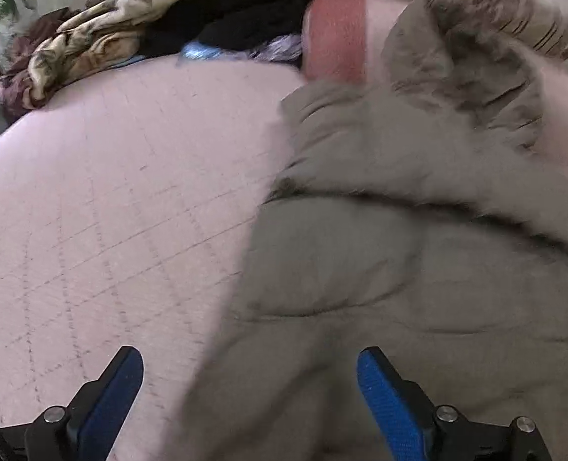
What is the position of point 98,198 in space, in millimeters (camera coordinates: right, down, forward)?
(-165, -33, 240)

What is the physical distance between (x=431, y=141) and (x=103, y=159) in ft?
1.036

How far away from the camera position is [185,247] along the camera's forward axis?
0.207 metres

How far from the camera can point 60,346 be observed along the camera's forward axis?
14.1 centimetres

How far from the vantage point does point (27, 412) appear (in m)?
0.106

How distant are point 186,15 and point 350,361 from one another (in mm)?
705

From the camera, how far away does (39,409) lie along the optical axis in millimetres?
110

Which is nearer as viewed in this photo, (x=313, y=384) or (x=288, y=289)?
(x=313, y=384)

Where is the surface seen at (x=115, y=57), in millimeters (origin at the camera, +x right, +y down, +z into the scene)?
(-330, -374, 494)

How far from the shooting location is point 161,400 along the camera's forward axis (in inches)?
5.15

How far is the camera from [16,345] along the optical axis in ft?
0.439

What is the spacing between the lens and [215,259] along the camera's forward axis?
20.3cm

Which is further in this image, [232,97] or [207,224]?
[232,97]

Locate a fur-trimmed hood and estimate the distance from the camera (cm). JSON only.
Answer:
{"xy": [427, 282], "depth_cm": 17.2}

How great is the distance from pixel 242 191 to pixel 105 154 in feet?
0.565

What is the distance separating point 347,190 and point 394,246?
0.154 feet

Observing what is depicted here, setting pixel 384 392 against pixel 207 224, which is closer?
pixel 384 392

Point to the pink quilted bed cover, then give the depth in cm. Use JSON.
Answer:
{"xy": [78, 232], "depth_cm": 20.9}

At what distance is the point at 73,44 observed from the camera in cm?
43.2
